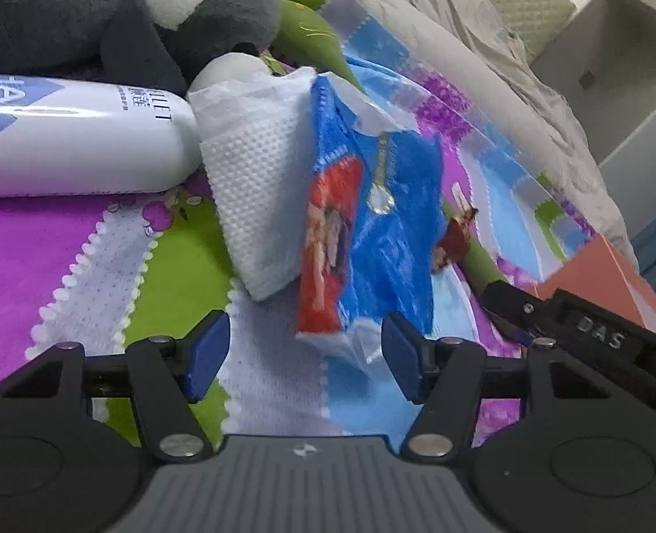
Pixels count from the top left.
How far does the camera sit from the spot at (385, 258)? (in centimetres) 23.0 cm
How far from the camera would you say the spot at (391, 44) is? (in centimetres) 50.0 cm
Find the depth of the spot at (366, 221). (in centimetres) 23.5 cm
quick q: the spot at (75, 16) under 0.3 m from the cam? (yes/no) yes
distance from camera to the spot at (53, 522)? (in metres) 0.039 m
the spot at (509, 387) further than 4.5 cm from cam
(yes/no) yes
